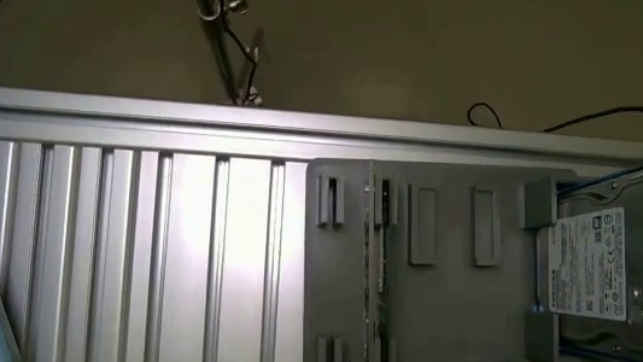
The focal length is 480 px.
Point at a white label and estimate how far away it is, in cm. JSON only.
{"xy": [588, 273], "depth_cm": 27.8}
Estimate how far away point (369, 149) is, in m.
0.345
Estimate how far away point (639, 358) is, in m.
0.241
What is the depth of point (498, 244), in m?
0.334
